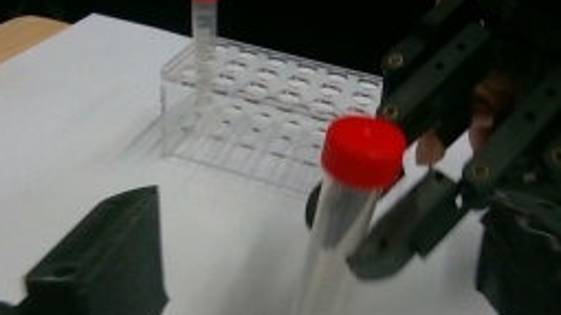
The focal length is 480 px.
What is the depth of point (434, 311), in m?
0.289
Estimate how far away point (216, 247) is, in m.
0.308
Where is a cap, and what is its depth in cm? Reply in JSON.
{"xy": [366, 142], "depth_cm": 12.0}
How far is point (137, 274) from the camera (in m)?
0.089
